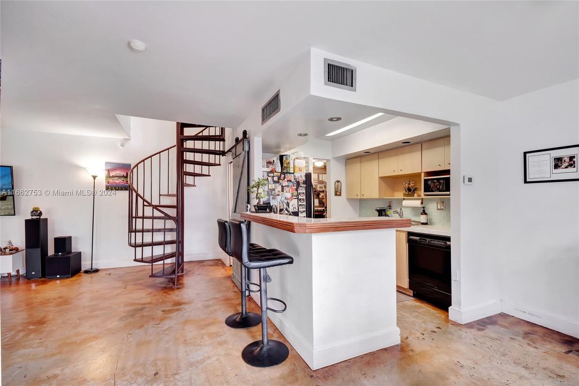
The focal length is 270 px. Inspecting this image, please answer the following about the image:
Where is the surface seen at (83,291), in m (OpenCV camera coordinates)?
(-2.91, 1.39, 3.85)

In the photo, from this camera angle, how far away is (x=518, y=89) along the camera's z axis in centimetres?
285

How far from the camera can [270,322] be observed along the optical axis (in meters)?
2.88

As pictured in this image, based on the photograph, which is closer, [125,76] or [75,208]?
[125,76]

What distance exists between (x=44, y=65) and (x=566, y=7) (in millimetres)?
3900

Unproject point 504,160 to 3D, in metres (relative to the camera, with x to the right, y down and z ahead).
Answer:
(2.46, -0.38, 3.12)

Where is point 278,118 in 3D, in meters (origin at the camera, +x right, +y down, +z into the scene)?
(-0.11, -0.73, 2.69)

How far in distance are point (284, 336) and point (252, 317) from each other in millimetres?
518

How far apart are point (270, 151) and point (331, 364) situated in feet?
9.92

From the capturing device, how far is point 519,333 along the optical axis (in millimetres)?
2617

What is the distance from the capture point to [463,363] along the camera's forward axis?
2123 millimetres

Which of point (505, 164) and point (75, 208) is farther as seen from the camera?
point (75, 208)

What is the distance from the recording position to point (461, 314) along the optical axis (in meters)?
2.80

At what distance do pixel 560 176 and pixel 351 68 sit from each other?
2.36m

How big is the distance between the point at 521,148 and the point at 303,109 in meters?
2.50

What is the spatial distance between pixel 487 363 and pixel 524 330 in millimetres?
943

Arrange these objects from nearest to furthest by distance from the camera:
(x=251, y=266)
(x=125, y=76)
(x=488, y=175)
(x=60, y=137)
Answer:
(x=251, y=266) → (x=125, y=76) → (x=488, y=175) → (x=60, y=137)

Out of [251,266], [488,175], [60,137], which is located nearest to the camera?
[251,266]

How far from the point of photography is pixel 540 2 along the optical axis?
5.38 feet

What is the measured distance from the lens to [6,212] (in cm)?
466

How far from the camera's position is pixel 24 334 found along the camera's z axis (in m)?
2.61

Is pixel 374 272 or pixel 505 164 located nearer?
pixel 374 272

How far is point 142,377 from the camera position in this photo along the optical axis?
1979 mm
